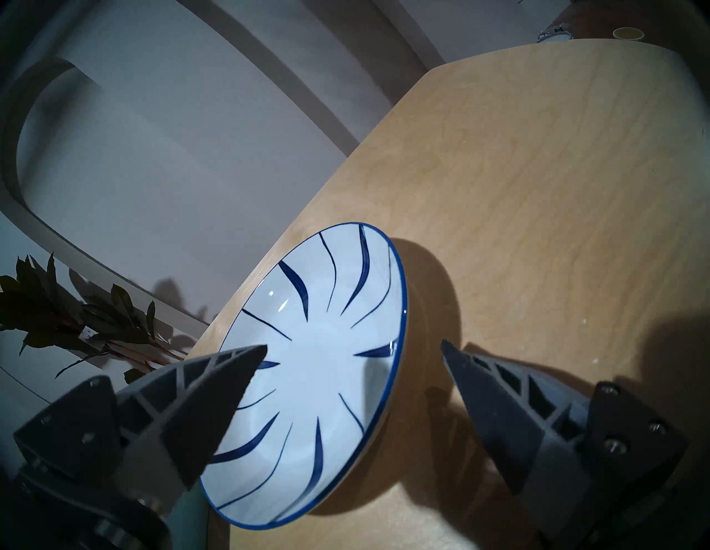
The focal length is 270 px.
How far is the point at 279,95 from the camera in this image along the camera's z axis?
3.798 ft

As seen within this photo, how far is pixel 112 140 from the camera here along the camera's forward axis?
43.07 inches

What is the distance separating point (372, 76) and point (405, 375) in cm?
174.5

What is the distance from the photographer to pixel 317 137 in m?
1.292

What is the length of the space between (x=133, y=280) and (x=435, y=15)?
7.324 ft

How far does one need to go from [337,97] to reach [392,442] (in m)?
1.671

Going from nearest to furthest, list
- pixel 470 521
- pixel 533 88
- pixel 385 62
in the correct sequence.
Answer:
pixel 470 521 < pixel 533 88 < pixel 385 62

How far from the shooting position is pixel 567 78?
16.7 cm

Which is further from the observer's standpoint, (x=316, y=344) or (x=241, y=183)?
(x=241, y=183)

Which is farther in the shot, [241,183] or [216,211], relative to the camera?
[216,211]

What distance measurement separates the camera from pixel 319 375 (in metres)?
0.183

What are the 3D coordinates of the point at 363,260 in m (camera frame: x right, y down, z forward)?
(0.008, -0.009, 0.191)

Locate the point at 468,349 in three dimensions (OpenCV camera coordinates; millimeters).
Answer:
(57, 37, 127)

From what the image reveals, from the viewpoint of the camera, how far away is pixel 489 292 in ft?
0.442

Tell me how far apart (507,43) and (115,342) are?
2.855 metres

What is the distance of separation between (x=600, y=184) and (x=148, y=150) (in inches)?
65.25

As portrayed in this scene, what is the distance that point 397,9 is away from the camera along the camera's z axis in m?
1.195

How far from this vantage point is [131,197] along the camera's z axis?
4.055ft

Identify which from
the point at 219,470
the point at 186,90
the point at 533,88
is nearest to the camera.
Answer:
the point at 219,470

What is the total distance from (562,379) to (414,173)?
206 mm

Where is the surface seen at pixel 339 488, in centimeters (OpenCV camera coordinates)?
(-0.6, 11.4, 13.0)

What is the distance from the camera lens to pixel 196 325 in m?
1.551

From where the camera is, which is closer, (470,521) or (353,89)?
(470,521)
